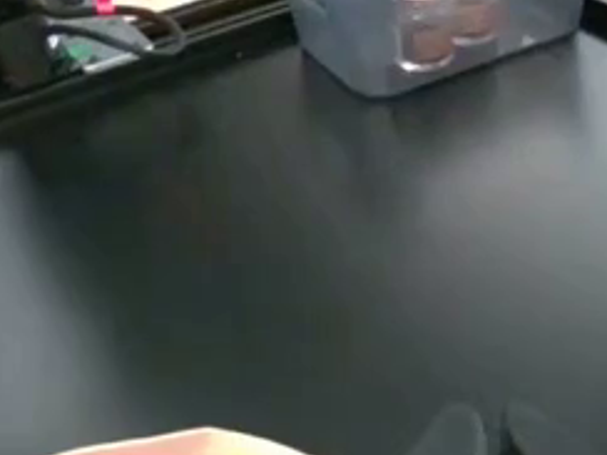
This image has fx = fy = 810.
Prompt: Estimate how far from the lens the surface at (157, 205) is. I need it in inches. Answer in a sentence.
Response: Judging by eye, the surface at (157, 205) is 18.8 inches from the camera.

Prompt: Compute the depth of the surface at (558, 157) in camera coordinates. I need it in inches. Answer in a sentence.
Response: The surface at (558, 157) sits 17.7 inches from the camera.

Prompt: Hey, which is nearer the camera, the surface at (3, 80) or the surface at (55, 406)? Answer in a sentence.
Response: Out of the surface at (3, 80) and the surface at (55, 406), closest to the camera is the surface at (55, 406).

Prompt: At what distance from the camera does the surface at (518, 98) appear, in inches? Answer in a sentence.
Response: Looking through the camera, the surface at (518, 98) is about 20.0 inches away.

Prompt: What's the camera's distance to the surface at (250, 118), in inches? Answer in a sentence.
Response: The surface at (250, 118) lies at roughly 21.3 inches from the camera.

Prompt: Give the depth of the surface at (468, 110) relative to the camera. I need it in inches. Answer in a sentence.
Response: The camera's distance to the surface at (468, 110) comes out to 20.0 inches.

